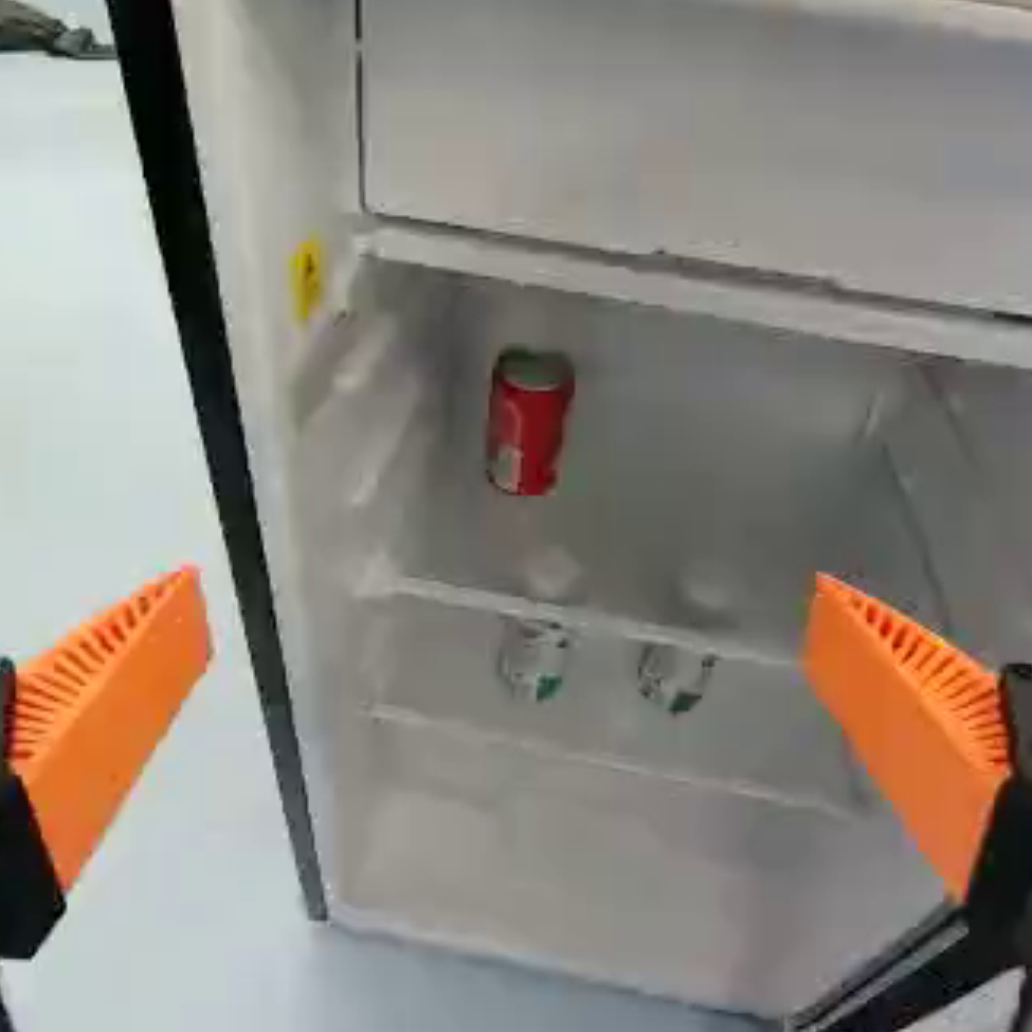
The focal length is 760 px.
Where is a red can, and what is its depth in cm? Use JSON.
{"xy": [531, 379], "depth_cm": 51.5}
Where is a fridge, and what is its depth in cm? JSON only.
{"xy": [1005, 258], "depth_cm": 30.5}
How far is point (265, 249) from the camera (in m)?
0.271
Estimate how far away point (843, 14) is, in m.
0.189
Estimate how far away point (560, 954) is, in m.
0.669
